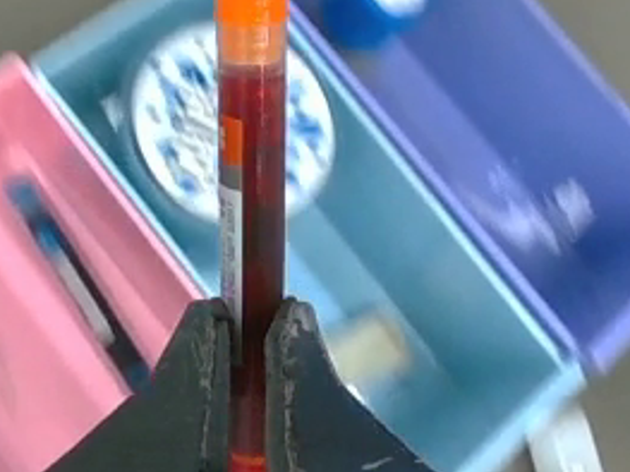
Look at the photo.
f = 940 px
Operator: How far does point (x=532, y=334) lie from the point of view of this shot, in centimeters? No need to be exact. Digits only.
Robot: 28
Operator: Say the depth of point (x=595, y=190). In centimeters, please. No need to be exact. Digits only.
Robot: 34
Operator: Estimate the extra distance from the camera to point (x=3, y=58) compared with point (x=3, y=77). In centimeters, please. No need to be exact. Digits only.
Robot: 7
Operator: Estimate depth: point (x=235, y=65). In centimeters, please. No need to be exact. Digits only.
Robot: 12
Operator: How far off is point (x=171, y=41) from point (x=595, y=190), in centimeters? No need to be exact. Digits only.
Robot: 16
